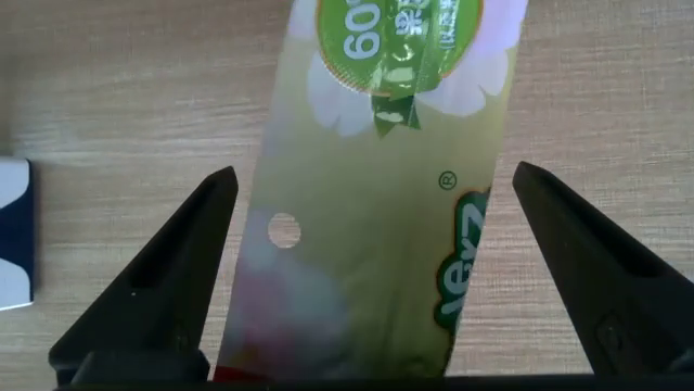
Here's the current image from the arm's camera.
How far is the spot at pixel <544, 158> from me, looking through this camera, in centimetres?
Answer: 23.0 centimetres
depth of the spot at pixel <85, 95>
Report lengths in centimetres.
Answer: 27.3 centimetres
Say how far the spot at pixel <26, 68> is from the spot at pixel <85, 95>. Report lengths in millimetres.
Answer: 54 millimetres
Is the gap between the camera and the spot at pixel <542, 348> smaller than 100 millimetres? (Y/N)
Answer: N
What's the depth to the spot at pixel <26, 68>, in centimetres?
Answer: 27.8 centimetres
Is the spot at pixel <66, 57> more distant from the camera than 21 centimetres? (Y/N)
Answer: Y
